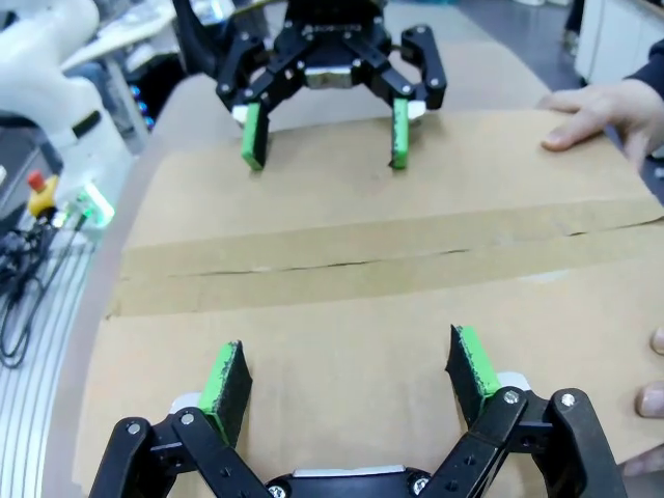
depth of pixel [289, 357]:
146 millimetres.
depth of pixel [452, 423]:
120 millimetres.
depth of pixel [532, 44]:
2485 millimetres.
depth of pixel [521, 182]:
193 millimetres.
depth of pixel [494, 89]:
457 millimetres.
depth of pixel [322, 72]:
217 millimetres.
